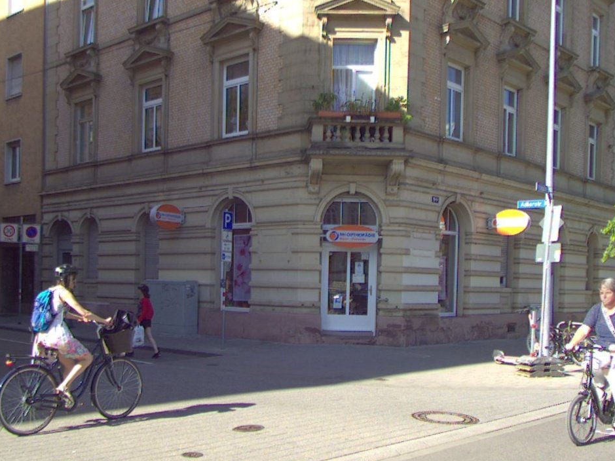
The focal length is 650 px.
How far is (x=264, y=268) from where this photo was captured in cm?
1693

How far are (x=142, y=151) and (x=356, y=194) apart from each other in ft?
23.7

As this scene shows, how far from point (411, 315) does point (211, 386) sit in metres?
8.01

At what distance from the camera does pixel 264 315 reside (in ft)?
54.9

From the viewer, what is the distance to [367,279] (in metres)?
16.7

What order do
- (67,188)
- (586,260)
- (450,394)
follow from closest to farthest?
(450,394) < (67,188) < (586,260)

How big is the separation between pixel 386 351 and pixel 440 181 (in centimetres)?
515

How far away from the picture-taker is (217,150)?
59.7 ft

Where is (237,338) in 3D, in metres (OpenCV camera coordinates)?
(-1.81, 2.67, 16.46)

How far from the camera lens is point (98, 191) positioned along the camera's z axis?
21.2 m

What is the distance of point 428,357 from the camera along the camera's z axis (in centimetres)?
1392

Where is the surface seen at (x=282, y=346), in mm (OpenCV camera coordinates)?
(-597, 2627, 15172)

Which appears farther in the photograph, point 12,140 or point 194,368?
point 12,140

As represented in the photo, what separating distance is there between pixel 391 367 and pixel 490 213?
834cm

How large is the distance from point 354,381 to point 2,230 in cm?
1476

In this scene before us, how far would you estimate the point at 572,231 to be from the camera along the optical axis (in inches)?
905

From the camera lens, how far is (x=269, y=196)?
55.7 feet

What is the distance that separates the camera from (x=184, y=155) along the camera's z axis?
62.3ft

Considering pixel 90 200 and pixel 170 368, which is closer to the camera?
pixel 170 368

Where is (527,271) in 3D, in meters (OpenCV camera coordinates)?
(6.69, 1.24, 20.68)

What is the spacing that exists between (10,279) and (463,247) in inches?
686

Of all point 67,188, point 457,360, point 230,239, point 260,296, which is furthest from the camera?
point 67,188

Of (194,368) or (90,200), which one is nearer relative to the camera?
(194,368)
